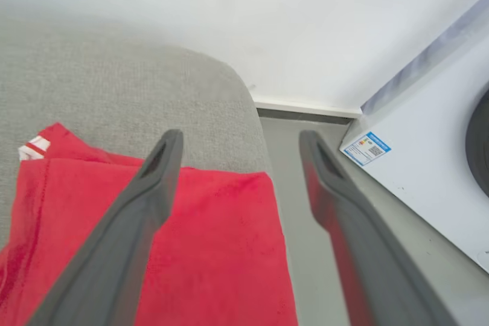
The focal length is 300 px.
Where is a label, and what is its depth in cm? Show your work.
Position in the image: (368, 149)
Endpoints: (353, 159), (381, 140)
Span in pixels = √((381 - 353)² + (159 - 140)²) = 34 px
Real span ≈ 8.3 cm
Depth = focal length × real span / span in pixels = 300 × 8.3 / 34 = 73.2 cm
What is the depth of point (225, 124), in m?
0.36
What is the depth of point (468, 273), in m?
0.72
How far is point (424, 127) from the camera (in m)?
0.61
